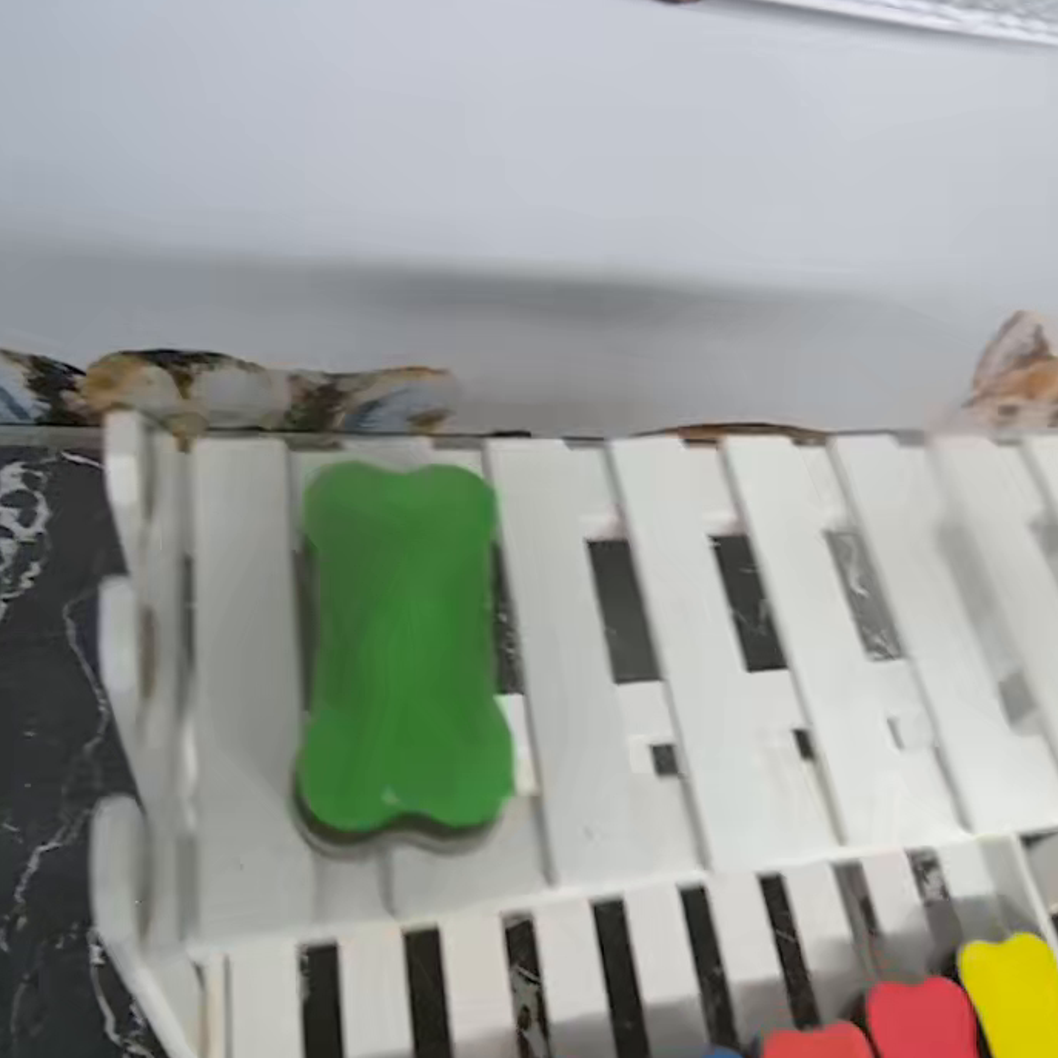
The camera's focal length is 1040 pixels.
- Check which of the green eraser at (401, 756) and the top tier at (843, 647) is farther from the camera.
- the top tier
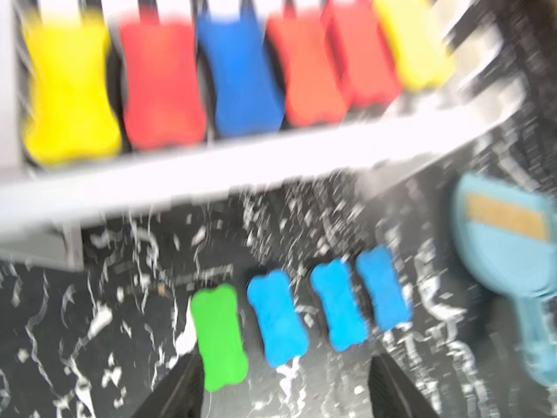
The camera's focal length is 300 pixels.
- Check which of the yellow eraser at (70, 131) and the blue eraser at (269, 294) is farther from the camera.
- the blue eraser
